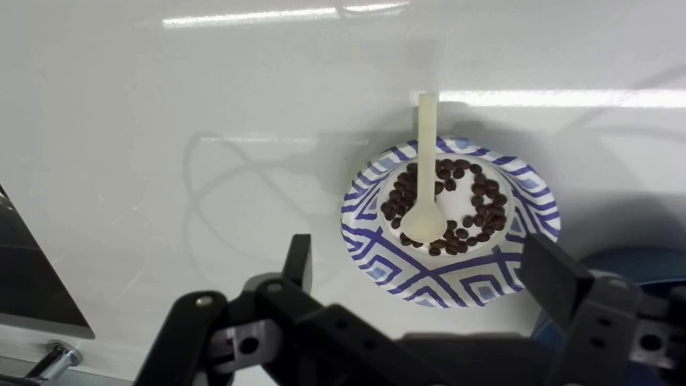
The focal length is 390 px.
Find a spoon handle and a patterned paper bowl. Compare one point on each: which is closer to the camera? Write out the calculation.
Spoon handle: at (427, 103), depth ≈ 23.8 cm
Patterned paper bowl: at (444, 280), depth ≈ 32.3 cm
Compare the depths: 23.8 < 32.3
Closer: spoon handle
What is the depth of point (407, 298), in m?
0.320
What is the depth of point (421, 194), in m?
0.271
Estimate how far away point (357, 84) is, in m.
0.270
